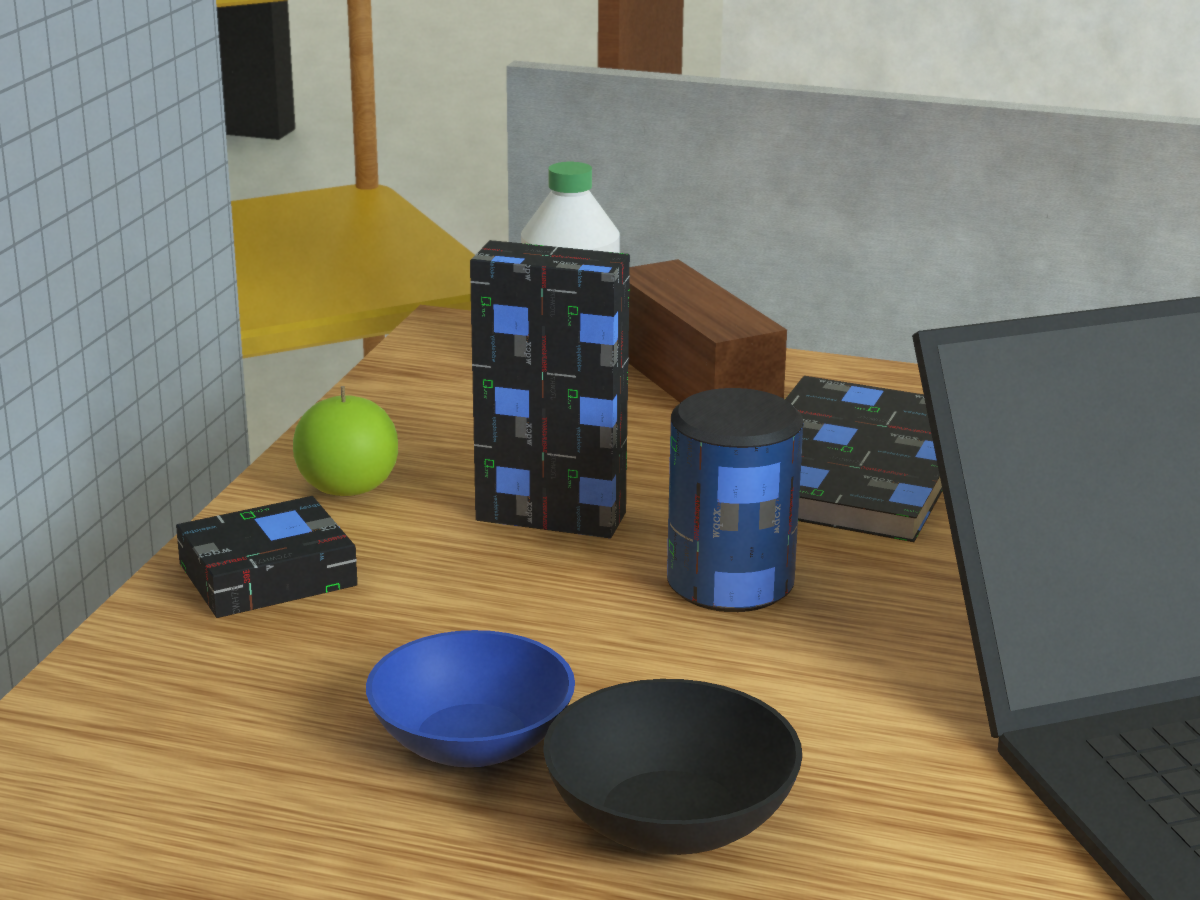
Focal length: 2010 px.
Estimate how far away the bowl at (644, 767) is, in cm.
93.7
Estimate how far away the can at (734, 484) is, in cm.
113.6
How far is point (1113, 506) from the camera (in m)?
1.048
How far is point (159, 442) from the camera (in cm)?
153.4
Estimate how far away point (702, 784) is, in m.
0.980
